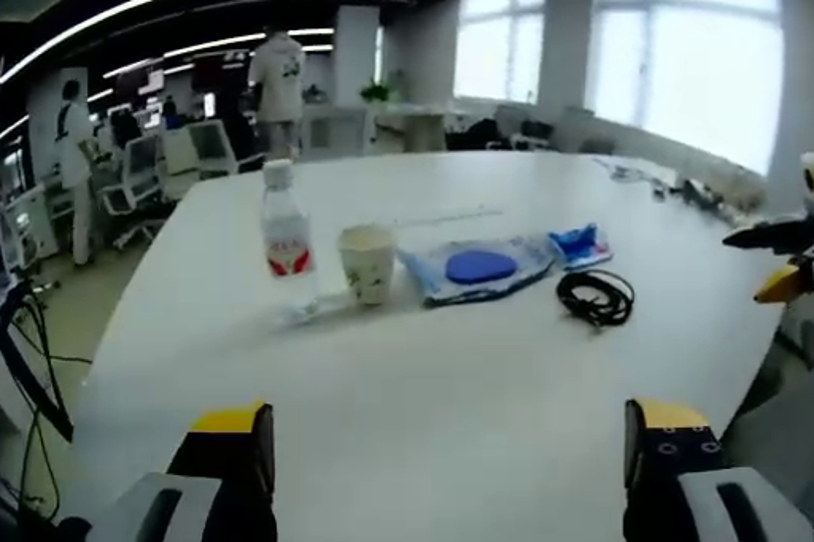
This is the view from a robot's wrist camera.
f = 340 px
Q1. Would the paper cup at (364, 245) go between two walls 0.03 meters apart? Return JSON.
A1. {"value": false}

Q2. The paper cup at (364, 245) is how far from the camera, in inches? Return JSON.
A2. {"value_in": 14.9}

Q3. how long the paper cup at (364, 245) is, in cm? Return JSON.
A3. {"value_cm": 9.1}

